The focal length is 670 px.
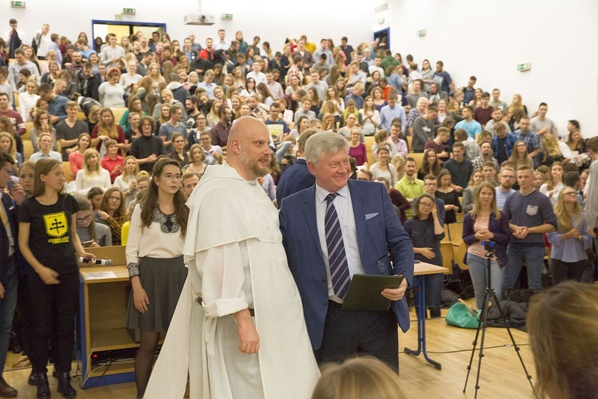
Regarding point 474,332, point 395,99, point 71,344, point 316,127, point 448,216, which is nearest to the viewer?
point 71,344

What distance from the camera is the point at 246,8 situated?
2030cm

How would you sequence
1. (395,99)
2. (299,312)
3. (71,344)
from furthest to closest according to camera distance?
1. (395,99)
2. (71,344)
3. (299,312)

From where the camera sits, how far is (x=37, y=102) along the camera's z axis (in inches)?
405

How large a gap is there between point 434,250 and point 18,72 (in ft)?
29.2

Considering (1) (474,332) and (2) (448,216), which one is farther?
(2) (448,216)

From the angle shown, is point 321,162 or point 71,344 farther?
point 71,344

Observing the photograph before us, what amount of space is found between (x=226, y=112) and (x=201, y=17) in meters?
8.98

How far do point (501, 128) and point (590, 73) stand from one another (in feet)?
10.1

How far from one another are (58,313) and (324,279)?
2419mm

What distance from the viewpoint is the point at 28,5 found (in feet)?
58.8

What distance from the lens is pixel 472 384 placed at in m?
4.90

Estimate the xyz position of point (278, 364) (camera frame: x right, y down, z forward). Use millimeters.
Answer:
(-85, 686, 2791)

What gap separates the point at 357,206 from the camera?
121 inches

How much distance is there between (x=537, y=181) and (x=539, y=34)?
689 cm

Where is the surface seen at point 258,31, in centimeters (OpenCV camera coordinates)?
(-123, -513, 2047)

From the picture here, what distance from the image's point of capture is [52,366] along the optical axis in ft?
17.9

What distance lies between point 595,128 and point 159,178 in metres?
11.2

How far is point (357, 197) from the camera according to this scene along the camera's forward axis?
122 inches

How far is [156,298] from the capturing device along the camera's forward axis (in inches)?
174

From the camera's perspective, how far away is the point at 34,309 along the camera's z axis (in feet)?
14.8

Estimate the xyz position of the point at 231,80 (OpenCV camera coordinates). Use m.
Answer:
(-1.36, -2.38, 13.48)

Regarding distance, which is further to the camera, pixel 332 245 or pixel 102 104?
pixel 102 104
